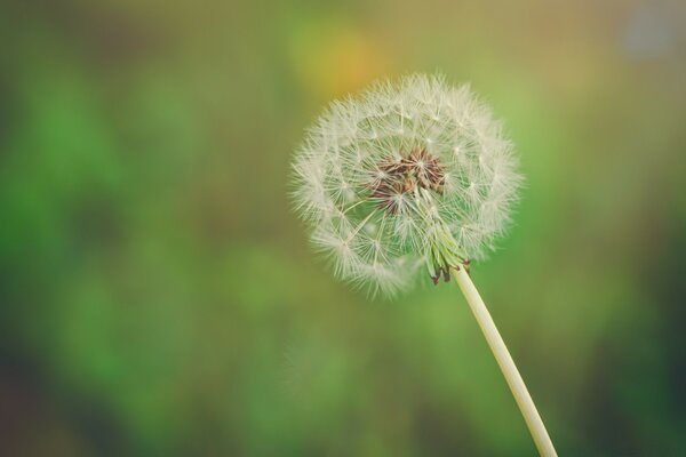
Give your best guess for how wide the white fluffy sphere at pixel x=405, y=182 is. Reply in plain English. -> The width across the white fluffy sphere at pixel x=405, y=182 works out to 43 mm.
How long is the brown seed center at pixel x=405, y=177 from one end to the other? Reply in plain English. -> The actual length of the brown seed center at pixel x=405, y=177 is close to 15 mm.
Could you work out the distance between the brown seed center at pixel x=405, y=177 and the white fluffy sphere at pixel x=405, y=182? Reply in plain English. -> The segment joining the brown seed center at pixel x=405, y=177 and the white fluffy sphere at pixel x=405, y=182 has a length of 1 mm.
